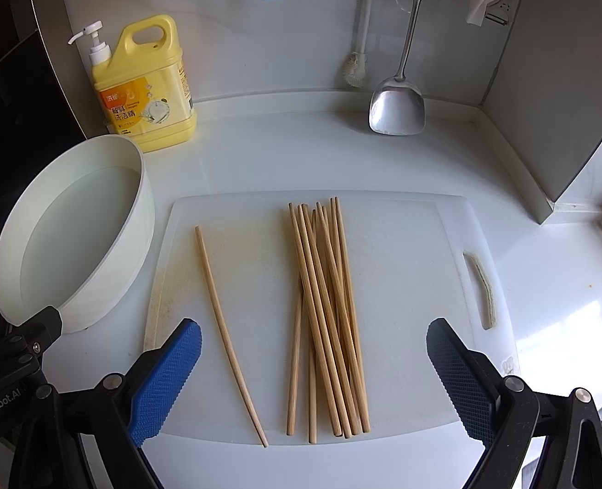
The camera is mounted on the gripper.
the yellow detergent bottle located at (145, 89) depth estimate = 31 cm
the white cutting board located at (410, 268) depth value = 28 cm
measured distance the white cutting board located at (410, 268) to the steel spatula located at (397, 102) = 26 cm
pixel (135, 137) z distance from camera = 37 cm
